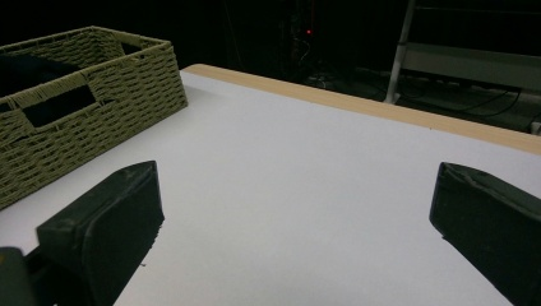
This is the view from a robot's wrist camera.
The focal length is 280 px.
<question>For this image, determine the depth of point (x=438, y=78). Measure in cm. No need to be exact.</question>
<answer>190 centimeters</answer>
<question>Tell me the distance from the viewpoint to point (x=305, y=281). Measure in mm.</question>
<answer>247 millimeters</answer>
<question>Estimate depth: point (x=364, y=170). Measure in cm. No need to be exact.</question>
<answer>36 centimeters</answer>
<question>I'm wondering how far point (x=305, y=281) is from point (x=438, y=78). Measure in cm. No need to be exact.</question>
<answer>210 centimeters</answer>
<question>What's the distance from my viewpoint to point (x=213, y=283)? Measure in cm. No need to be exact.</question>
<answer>25 centimeters</answer>
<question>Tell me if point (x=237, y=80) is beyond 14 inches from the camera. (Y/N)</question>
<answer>Y</answer>
